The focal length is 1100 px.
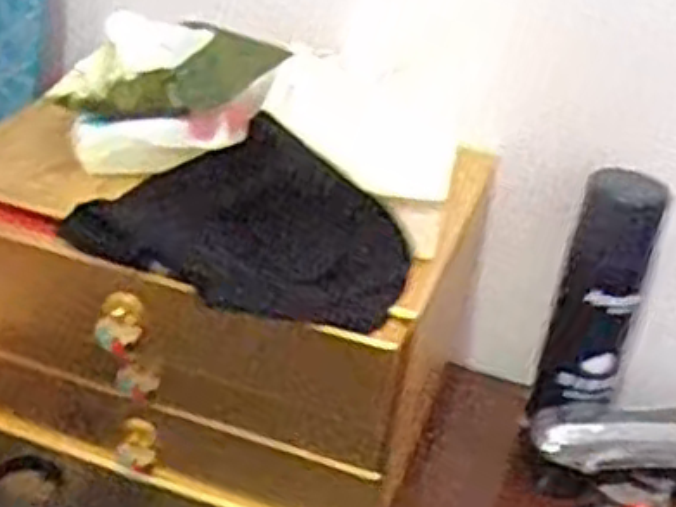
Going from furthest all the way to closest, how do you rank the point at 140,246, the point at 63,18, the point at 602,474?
the point at 63,18 → the point at 602,474 → the point at 140,246

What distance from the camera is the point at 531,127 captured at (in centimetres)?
88.4

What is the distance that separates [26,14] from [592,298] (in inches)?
17.46

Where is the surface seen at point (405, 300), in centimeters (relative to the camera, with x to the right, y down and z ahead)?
(3.5, 2.5, 58.6)

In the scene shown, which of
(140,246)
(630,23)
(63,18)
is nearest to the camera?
(140,246)

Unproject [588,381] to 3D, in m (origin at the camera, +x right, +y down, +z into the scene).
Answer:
(0.164, 0.084, 0.742)

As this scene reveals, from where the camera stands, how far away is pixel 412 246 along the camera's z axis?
1.924ft

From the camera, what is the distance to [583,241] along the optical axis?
0.725 metres

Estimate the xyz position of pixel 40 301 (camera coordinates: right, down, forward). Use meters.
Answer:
(-0.197, 0.032, 0.717)

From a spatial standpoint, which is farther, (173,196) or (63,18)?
(63,18)

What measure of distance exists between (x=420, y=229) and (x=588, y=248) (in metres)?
0.176

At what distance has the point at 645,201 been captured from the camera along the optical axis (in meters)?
0.707

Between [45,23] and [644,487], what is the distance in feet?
1.719

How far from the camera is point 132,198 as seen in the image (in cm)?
59.7

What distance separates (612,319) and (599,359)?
0.090ft

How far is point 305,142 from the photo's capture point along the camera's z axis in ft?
1.920

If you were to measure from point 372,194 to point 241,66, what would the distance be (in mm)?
129

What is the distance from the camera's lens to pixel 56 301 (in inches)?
28.51

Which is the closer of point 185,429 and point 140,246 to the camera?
point 140,246

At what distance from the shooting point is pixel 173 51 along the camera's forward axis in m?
0.647

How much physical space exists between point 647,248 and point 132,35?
0.350m

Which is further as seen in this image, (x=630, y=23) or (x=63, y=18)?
(x=630, y=23)

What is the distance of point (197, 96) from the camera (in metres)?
0.630
